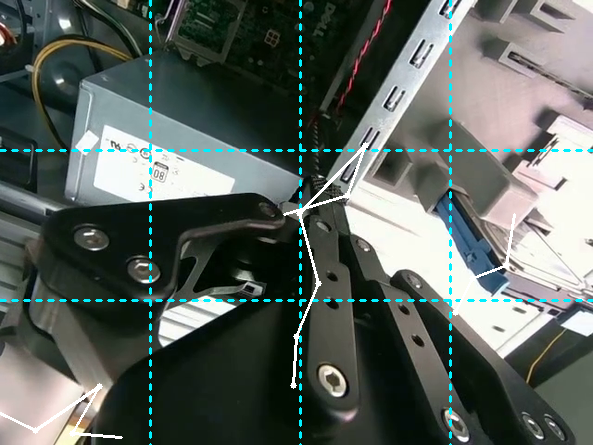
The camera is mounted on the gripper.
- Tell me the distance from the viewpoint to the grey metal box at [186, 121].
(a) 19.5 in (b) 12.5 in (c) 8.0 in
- c
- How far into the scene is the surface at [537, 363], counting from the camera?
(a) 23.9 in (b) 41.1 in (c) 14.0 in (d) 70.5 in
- d
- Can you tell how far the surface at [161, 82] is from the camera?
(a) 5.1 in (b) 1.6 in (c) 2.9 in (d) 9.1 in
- d
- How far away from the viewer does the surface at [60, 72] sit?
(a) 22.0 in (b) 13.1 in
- b
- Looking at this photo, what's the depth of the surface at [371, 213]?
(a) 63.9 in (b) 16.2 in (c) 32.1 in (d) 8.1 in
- b
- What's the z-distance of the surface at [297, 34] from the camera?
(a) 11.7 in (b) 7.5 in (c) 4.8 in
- a
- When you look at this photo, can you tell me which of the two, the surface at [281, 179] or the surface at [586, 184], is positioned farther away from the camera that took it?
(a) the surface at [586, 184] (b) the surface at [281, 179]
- a
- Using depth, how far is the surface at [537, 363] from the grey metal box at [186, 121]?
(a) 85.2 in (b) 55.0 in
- a
